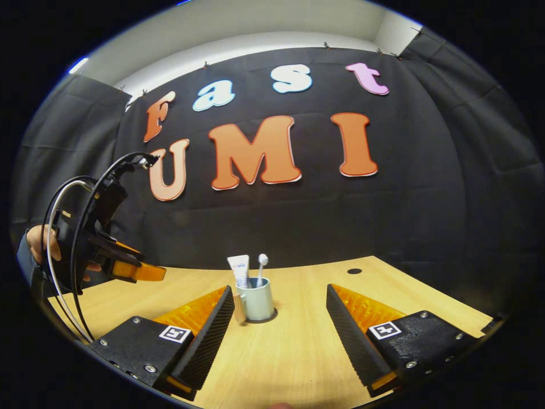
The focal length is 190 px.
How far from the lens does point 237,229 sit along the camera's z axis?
2.348ft

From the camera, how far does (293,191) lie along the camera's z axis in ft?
2.21

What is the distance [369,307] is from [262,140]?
27.39 inches

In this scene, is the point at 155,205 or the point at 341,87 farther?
the point at 155,205

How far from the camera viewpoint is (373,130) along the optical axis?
0.62m

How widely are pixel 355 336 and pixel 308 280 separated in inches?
20.04

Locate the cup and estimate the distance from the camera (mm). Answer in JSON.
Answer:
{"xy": [258, 301], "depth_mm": 341}

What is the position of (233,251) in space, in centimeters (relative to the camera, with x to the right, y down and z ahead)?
(-16.0, 21.5, 72.5)

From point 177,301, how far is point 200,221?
39.9cm

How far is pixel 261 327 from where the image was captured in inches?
11.76

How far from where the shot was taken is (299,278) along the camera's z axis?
0.56 metres

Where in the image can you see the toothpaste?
[239,270]

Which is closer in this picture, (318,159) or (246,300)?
(246,300)

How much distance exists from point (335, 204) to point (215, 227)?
482mm

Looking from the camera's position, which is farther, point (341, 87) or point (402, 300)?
point (341, 87)

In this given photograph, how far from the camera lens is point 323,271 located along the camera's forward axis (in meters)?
0.59

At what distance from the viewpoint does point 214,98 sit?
28.30 inches

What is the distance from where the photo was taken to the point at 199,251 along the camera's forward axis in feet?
2.49

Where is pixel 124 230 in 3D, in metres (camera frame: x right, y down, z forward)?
(-0.747, 0.123, 0.711)
